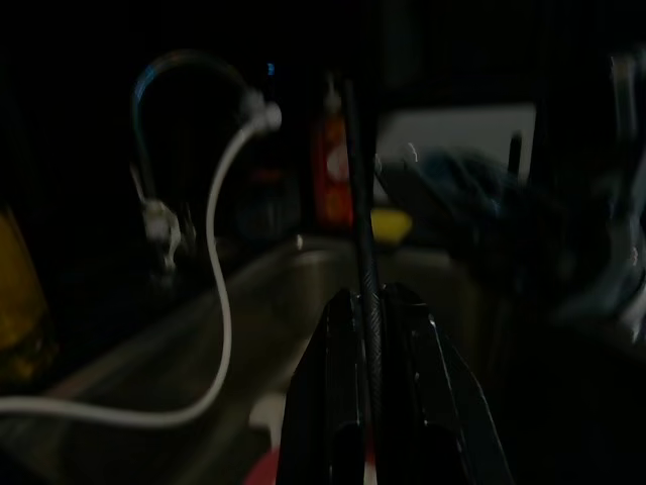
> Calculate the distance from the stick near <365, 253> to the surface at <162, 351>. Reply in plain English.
The real-world distance between the stick near <365, 253> and the surface at <162, 351> is approximately 44.3 cm.
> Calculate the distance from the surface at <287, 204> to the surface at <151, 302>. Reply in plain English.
The real-world distance between the surface at <287, 204> and the surface at <151, 302> is approximately 31.8 cm.
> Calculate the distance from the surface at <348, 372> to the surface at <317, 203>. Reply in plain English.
The real-world distance between the surface at <348, 372> and the surface at <317, 203> is approximately 69.7 cm.
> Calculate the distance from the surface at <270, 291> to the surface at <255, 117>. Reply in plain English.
The real-world distance between the surface at <270, 291> and the surface at <255, 117> is approximately 26.0 cm.
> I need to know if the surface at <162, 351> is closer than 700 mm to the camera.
Yes.
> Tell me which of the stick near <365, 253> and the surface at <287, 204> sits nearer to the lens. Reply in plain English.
The nearer to the camera, of the stick near <365, 253> and the surface at <287, 204>, is the stick near <365, 253>.
